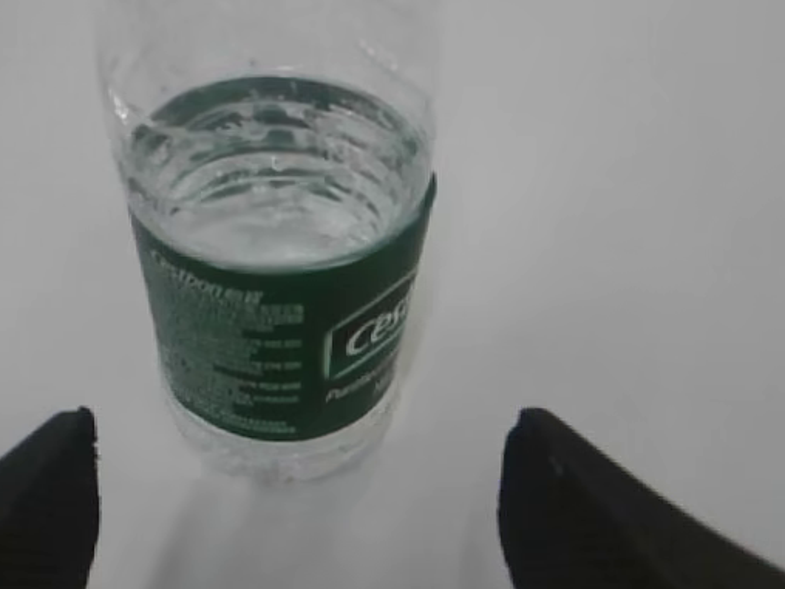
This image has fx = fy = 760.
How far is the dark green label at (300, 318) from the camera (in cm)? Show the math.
True span ≈ 5.3 cm
Edge pixels: (156, 336), (408, 305)
Span in the image = √((408 − 156)² + (336 − 305)²) = 254 px
Distance from the camera = focal length × true span / span in the image = 760 × 5.3 / 254 = 15.9 cm
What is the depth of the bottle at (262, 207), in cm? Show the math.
True span ≈ 5.6 cm
Edge pixels: (129, 207), (428, 207)
Span in the image = 428 − 129 = 299 px
Distance from the camera = focal length × true span / span in the image = 760 × 5.6 / 299 = 14.2 cm
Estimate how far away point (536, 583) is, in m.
0.100
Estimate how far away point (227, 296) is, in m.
0.134
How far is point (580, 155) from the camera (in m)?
0.275
